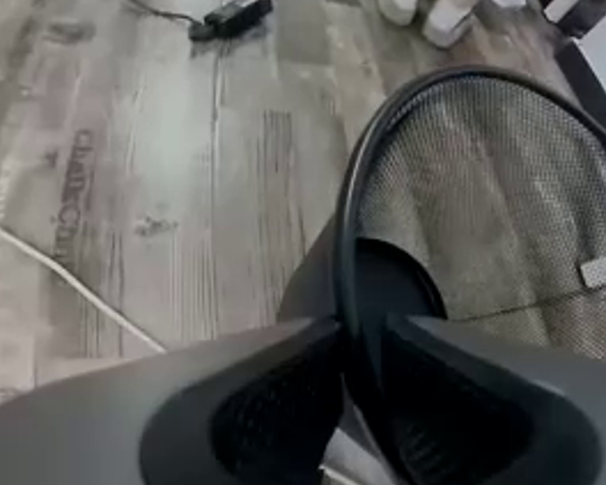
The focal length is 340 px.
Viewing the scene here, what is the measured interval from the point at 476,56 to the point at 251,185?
25.42 inches

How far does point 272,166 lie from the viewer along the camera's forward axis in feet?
1.52

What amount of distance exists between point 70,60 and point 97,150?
0.16 m

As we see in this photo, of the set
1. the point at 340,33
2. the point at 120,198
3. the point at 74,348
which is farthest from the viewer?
the point at 340,33

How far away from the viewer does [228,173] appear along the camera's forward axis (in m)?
0.44

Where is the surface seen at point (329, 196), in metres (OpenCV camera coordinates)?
(0.035, -0.061, 0.471)

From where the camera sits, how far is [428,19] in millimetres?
617

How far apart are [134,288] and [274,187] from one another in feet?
0.68

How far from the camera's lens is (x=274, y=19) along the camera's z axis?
21.45 inches

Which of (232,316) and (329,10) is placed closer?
(232,316)

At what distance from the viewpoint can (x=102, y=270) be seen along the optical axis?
37.4 centimetres

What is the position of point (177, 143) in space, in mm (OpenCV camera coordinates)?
(-166, -122, 436)

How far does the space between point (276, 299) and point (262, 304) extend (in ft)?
0.06

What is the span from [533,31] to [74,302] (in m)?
1.33

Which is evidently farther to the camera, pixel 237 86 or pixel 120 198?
pixel 237 86

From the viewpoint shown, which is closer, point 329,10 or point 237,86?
point 237,86

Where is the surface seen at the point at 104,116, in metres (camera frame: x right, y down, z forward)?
(-0.268, -0.153, 0.418)

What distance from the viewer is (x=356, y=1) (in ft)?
2.06

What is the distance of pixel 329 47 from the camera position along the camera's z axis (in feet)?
1.83

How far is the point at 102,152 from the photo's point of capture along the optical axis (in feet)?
1.33

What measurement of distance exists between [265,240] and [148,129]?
21.1 cm

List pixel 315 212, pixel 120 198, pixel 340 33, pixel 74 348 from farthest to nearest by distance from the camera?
pixel 340 33 > pixel 315 212 > pixel 120 198 > pixel 74 348

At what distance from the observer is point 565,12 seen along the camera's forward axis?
0.85 meters
